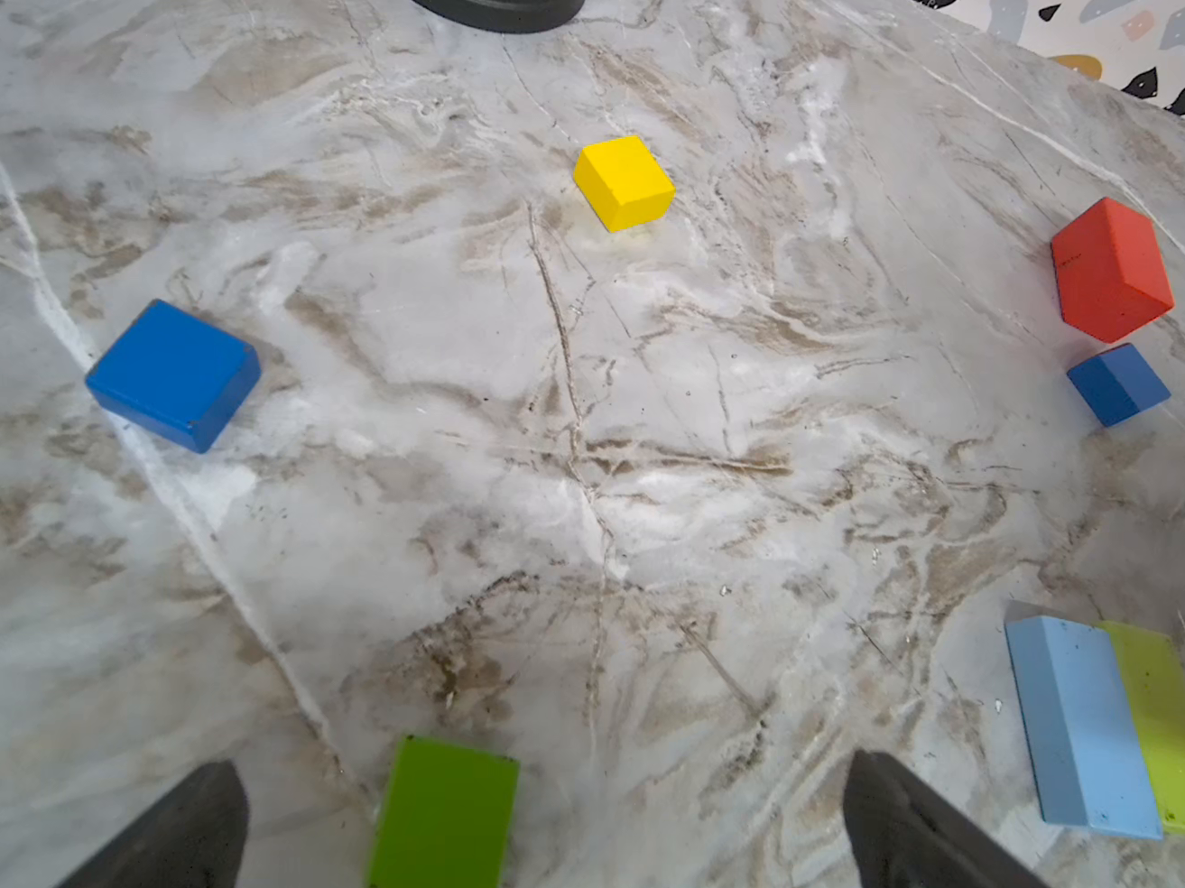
Query: What's the grasp width for the yellow cube at x=617, y=173? Answer in a sentence.
Result: My estimate is 3.2 centimeters.
Query: please estimate depth for the yellow cube at x=617, y=173
Answer in a sentence.
Result: The depth is 24.5 centimeters.
Query: Whats the length of the red block at x=1116, y=294
Tell me briefly.
Result: 6.6 centimeters.
Query: Which one is closer up, the red block at x=1116, y=294 or the green block at x=449, y=794? Tell me briefly.
Result: The green block, it seems.
